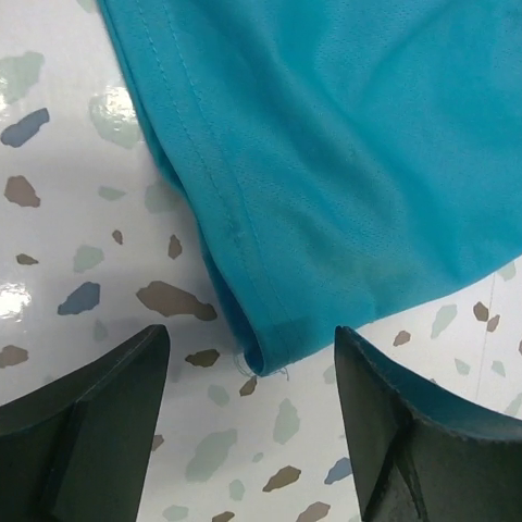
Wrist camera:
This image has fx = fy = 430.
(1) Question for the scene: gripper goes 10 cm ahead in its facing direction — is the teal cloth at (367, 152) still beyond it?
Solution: No.
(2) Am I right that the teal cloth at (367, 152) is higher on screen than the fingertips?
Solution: Yes.
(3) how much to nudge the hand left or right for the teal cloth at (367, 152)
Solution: For the teal cloth at (367, 152): 4.5 cm to the right.
